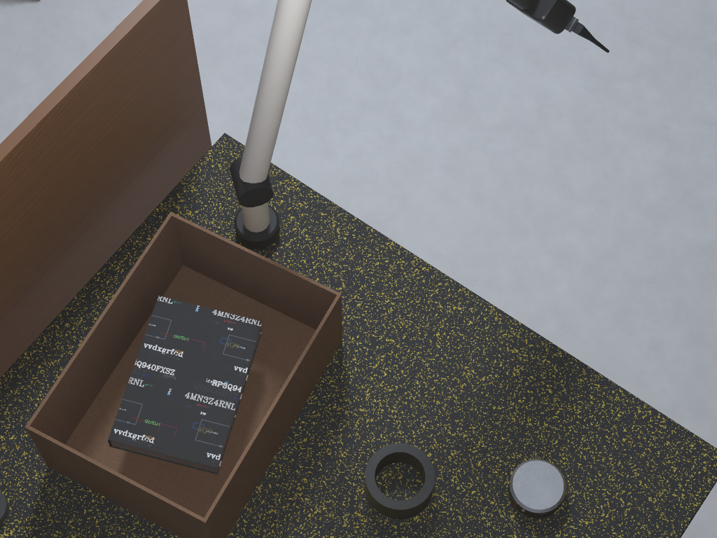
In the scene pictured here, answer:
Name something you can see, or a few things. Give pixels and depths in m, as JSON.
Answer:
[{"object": "can", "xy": [536, 488], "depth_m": 2.128}]

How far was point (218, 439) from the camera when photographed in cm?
209.4

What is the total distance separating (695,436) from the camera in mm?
2203

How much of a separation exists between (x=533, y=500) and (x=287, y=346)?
1.511 ft

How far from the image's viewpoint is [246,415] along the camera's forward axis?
2.21 meters

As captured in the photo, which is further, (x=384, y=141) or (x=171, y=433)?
(x=384, y=141)

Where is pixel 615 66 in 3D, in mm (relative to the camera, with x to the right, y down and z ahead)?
(598, -472, 3299)

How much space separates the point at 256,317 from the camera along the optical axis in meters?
2.29

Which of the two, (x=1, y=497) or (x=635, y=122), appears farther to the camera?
(x=635, y=122)

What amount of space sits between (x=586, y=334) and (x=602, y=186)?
14.40 inches

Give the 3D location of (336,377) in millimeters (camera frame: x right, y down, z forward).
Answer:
(-35, 173, 2247)

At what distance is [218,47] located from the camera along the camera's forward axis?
3320 mm

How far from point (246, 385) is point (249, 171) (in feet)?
1.12

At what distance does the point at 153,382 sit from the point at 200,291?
232mm

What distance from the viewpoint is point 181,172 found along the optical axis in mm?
2516

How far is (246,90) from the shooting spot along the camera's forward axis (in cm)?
326.5

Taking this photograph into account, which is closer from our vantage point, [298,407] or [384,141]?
[298,407]

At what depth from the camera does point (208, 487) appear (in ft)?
7.09
